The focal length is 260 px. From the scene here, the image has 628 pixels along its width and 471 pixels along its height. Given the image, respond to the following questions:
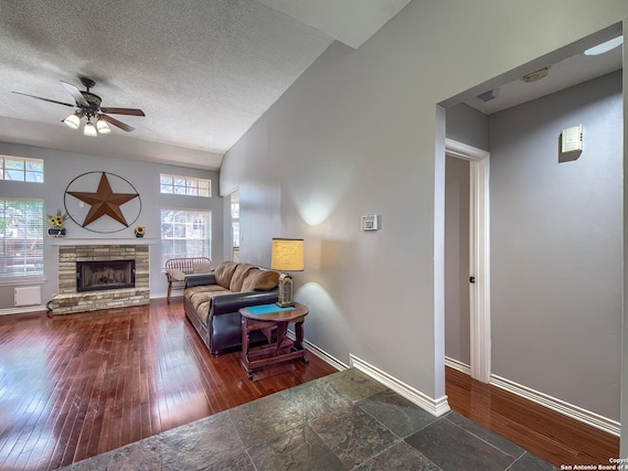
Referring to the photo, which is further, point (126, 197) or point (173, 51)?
point (126, 197)

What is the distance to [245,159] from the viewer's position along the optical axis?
4.80m

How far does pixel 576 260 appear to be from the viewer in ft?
7.00

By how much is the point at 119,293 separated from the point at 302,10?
563 cm

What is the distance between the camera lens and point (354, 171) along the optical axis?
2.43m

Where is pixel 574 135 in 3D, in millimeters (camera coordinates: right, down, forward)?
(1992, -771, 2120)

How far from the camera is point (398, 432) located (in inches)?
62.8

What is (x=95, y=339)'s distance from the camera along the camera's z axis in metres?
3.39

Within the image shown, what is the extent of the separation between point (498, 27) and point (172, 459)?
293 cm

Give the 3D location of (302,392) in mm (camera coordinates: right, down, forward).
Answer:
(-94, 1193, 1993)

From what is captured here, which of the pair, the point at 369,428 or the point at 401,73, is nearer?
the point at 369,428

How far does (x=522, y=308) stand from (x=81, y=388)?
398 cm

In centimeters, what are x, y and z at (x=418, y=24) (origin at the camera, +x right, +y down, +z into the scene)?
(72, -147, 188)

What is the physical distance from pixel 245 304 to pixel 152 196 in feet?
13.9

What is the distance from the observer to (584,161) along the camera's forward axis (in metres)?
2.10

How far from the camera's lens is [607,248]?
200 cm

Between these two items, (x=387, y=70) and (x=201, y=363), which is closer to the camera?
(x=387, y=70)

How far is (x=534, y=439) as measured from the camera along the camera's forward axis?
1.84 meters

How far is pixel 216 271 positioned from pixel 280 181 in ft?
7.38

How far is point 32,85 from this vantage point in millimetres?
3089

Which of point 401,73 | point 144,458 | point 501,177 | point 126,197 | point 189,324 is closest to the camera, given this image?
point 144,458

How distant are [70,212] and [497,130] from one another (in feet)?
22.7

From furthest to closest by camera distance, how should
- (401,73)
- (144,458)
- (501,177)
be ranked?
(501,177) → (401,73) → (144,458)
